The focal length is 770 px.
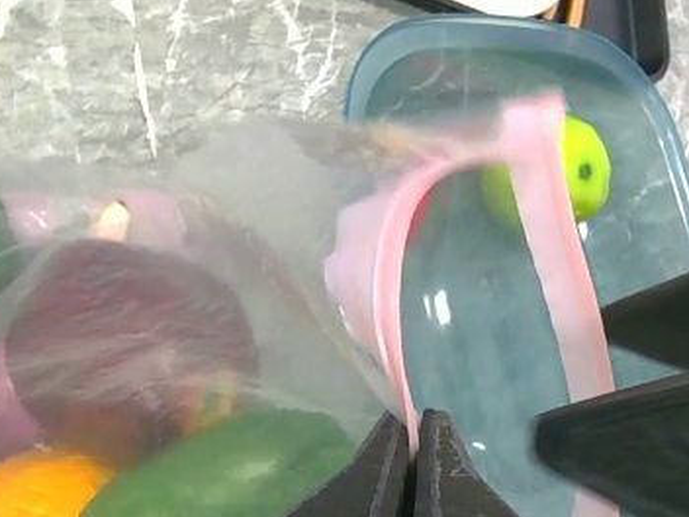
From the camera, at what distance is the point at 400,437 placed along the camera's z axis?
0.122 m

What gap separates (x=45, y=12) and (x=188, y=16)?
0.071 m

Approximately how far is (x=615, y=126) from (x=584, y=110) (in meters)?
0.027

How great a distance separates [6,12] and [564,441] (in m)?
0.350

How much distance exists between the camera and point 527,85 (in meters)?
0.543

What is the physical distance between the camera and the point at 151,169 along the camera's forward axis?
0.404 m

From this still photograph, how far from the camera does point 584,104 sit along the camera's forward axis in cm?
55.1

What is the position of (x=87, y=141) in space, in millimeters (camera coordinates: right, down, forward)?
(-123, -55, 400)

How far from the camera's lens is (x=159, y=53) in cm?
43.0

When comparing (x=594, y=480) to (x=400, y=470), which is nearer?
(x=400, y=470)

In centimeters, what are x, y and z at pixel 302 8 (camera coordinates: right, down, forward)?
(-2.3, -14.7, 47.9)

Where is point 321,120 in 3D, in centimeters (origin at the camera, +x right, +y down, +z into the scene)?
(-1.1, -7.8, 45.7)

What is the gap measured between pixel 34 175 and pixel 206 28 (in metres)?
0.128

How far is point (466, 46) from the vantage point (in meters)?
0.453

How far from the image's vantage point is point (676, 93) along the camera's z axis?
627 millimetres

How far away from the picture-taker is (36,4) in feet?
1.342

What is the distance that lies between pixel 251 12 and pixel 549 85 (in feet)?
0.715

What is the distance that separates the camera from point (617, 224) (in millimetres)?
553

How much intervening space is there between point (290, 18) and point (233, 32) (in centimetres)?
3.9
